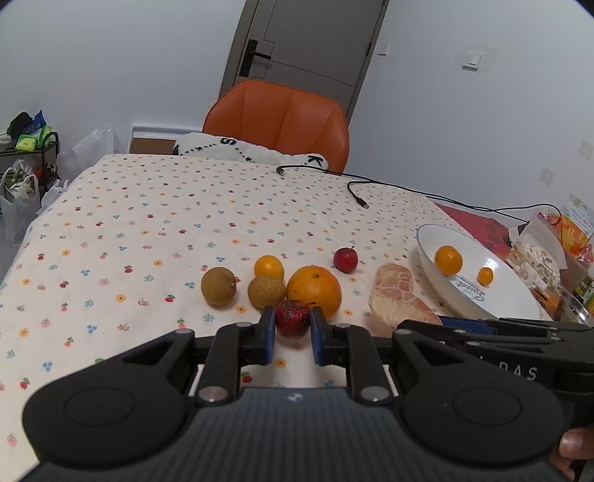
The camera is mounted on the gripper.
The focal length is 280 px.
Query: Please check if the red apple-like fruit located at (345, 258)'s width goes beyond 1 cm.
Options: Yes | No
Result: Yes
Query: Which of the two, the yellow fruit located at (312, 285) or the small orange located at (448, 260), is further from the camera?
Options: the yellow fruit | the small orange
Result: the small orange
